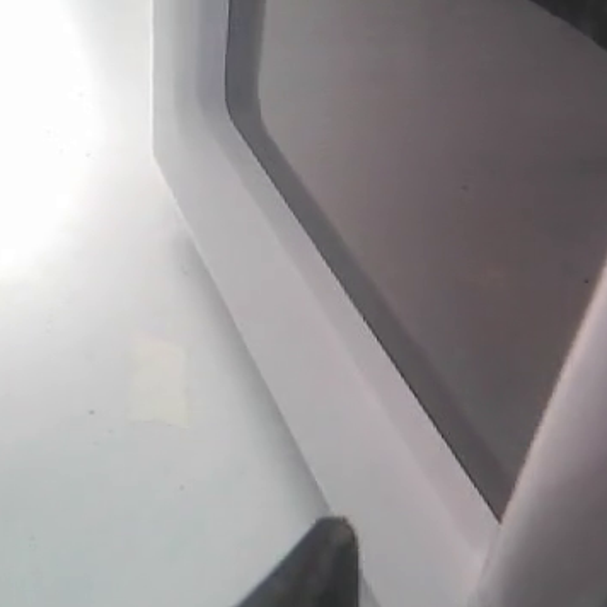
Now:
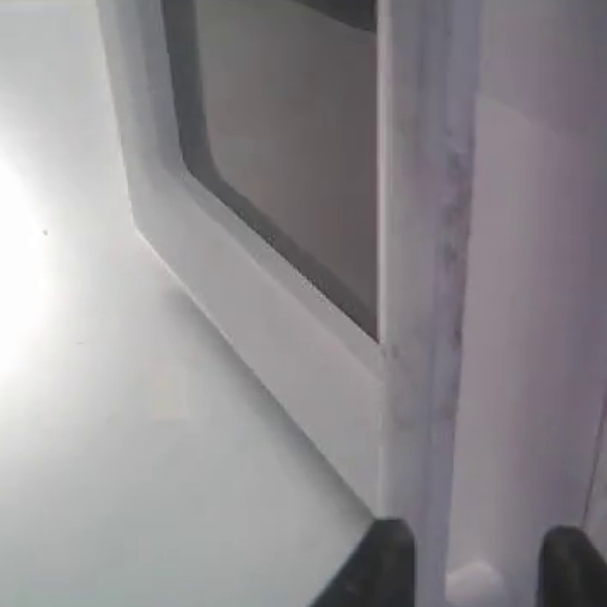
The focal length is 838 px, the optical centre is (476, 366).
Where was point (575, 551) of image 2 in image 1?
on the gripper
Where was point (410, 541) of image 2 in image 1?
on the gripper
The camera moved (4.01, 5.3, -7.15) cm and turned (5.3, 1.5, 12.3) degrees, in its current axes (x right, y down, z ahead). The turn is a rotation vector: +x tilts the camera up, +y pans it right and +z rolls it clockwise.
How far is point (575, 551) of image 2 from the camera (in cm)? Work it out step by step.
Match in image 1: it moves with the camera, so can't triangulate
Estimated depth ≈ 10.6 cm
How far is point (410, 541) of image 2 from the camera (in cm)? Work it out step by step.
Match in image 1: it moves with the camera, so can't triangulate
Estimated depth ≈ 10.7 cm
